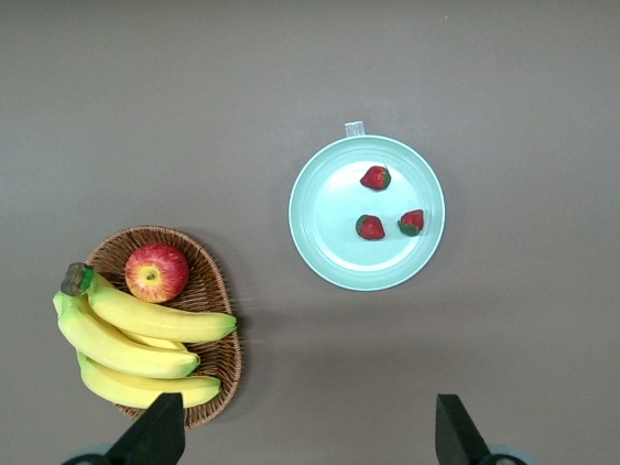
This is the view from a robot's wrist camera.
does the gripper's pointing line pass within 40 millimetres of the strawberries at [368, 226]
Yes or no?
no
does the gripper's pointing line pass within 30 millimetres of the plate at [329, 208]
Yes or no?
no
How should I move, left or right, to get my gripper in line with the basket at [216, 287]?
left
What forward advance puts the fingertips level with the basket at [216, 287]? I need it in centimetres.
~39.4 centimetres
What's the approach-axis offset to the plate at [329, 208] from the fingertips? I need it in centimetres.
~40.7 centimetres
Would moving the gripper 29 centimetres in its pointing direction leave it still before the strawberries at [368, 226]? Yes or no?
yes
